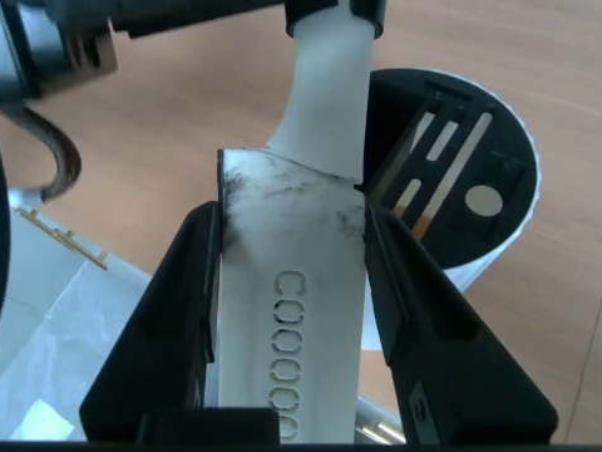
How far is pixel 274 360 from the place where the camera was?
133 mm

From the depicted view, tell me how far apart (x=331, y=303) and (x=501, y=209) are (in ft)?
0.49

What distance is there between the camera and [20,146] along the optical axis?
1.835ft

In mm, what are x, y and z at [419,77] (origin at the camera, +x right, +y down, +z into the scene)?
(75, -96, 270)

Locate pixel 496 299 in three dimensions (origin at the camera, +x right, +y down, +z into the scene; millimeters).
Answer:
(186, 71, 412)

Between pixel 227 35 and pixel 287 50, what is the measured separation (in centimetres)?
11.4

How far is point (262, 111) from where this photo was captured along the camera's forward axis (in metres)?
0.56

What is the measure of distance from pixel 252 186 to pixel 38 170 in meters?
0.54

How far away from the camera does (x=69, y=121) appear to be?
1.926 feet

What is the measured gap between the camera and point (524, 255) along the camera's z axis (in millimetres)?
431

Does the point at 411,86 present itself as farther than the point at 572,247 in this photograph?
No

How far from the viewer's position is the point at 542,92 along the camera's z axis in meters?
0.53

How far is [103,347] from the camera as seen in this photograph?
1.21 m

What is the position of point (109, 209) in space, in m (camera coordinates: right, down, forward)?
(-0.245, -0.022, 0.503)

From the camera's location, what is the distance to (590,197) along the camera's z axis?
0.46m

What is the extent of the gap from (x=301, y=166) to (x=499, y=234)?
14.6 centimetres

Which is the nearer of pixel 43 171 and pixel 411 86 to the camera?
pixel 411 86

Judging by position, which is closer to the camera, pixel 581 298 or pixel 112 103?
pixel 581 298

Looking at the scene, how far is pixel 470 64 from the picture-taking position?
566 millimetres

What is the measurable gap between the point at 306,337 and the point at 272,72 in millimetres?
531

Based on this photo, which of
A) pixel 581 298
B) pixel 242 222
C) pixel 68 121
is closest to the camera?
pixel 242 222

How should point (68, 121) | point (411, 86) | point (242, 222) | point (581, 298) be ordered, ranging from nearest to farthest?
1. point (242, 222)
2. point (411, 86)
3. point (581, 298)
4. point (68, 121)

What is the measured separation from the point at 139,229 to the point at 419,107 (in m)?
0.36
